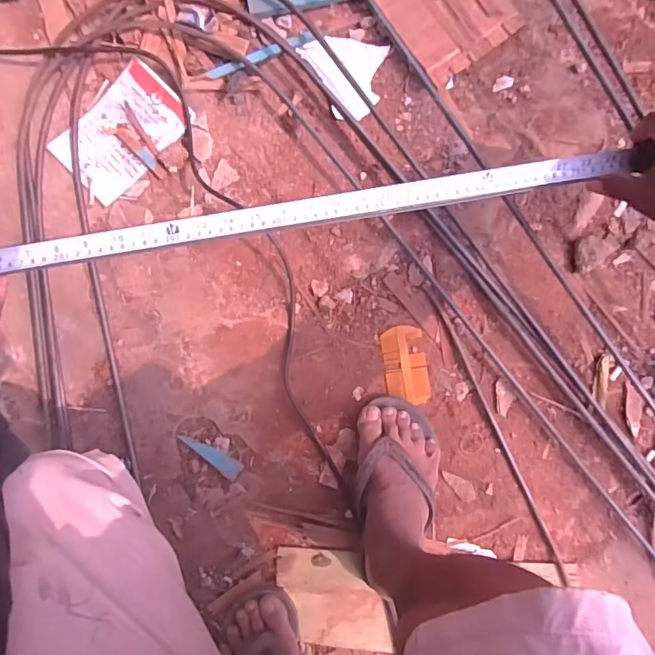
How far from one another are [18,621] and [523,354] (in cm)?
58.5

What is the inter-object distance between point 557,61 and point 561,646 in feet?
2.126

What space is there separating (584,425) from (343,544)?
347mm

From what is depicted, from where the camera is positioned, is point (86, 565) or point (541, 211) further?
point (541, 211)

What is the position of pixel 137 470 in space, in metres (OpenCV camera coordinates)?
(-0.256, 0.194, 0.628)

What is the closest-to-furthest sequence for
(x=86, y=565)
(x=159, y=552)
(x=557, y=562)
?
1. (x=86, y=565)
2. (x=159, y=552)
3. (x=557, y=562)

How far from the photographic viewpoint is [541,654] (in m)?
0.195

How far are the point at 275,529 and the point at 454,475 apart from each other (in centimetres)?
24.9

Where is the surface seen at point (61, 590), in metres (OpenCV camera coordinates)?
(-0.200, 0.199, 0.344)

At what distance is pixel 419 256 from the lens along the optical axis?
24.64 inches

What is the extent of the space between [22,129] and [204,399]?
420mm

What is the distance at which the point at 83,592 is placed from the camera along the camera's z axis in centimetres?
35.0

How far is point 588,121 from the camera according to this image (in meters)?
0.614

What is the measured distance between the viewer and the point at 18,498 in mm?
367

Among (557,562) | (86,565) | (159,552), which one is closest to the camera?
(86,565)

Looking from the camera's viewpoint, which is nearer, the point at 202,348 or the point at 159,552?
the point at 159,552

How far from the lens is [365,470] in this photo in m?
0.575

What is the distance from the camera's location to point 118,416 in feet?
2.073

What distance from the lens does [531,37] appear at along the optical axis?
24.56 inches

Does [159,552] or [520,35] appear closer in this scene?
[159,552]

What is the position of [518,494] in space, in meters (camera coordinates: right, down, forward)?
(0.245, 0.216, 0.611)

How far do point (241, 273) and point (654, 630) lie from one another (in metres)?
0.702

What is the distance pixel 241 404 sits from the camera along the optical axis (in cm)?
63.6
